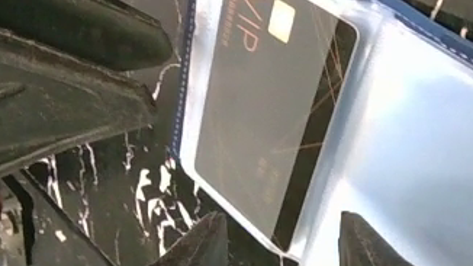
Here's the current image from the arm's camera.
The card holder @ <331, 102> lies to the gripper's right.
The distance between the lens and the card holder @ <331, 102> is 16.7 centimeters.
